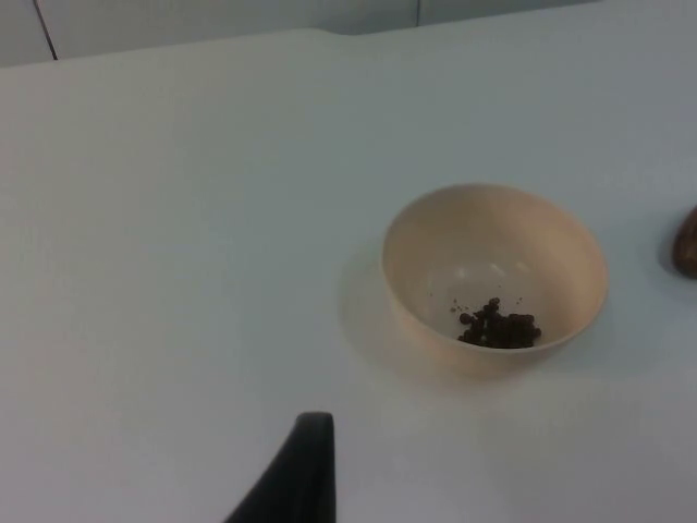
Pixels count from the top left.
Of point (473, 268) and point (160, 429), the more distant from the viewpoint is point (473, 268).
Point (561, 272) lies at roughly 46.7 cm from the camera.
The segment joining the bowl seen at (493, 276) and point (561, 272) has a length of 5.1 cm.
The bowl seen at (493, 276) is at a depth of 49.8 cm.
